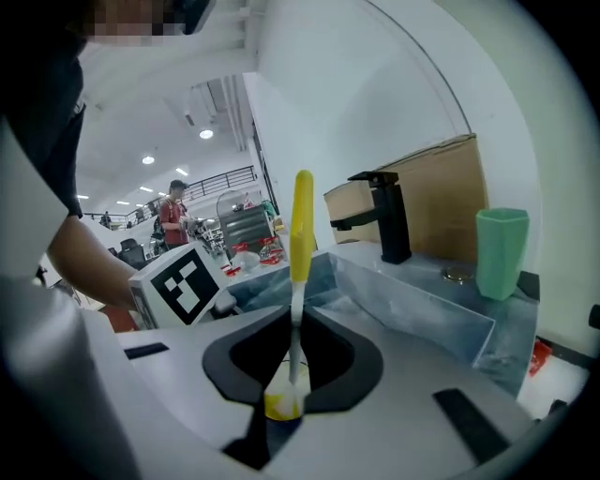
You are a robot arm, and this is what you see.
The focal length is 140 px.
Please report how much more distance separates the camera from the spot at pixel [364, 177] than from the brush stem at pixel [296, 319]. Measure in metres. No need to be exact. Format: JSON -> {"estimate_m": 0.13}
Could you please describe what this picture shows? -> The picture shows a wide-angle view of a gripper holding an object with a yellow handle near a gray basin with a black faucet and a green cup, with people and equipment in a large indoor space behind.
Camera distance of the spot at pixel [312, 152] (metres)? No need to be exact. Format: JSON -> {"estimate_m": 0.69}
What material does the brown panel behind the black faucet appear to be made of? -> The brown panel appears to be made of cardboard.
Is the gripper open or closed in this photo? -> The gripper appears to be closed around an object with a yellow handle.
